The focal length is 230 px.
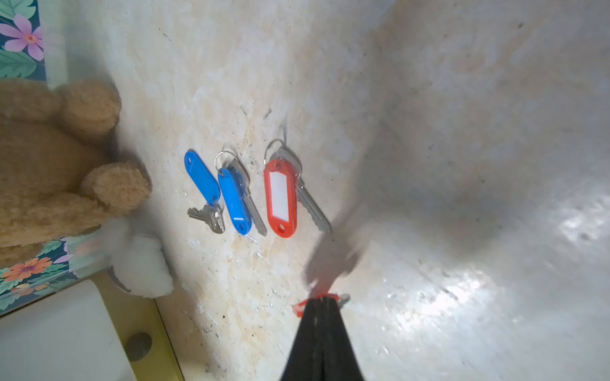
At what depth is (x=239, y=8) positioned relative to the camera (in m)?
0.129

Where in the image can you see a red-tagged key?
(298, 309)

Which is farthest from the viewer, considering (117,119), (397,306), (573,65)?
(117,119)

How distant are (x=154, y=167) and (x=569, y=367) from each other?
12.09 inches

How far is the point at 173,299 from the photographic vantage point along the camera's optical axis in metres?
0.297

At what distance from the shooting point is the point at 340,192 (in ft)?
0.396

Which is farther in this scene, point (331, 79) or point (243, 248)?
point (243, 248)

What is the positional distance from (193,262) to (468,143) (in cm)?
25.1

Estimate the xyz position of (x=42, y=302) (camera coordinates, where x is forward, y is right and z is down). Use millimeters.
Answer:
(169, -181, 71)

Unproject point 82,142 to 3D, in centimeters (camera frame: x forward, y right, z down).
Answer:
(24.4, -22.9, -4.7)

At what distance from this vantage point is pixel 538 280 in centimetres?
8.3

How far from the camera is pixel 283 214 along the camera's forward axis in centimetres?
14.6

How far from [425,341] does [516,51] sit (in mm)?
123

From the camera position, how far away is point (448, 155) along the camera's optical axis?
0.291 feet

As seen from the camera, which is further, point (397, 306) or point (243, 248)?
point (243, 248)

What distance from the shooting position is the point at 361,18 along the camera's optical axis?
9.4cm

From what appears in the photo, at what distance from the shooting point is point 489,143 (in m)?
0.081

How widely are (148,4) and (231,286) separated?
0.224 metres
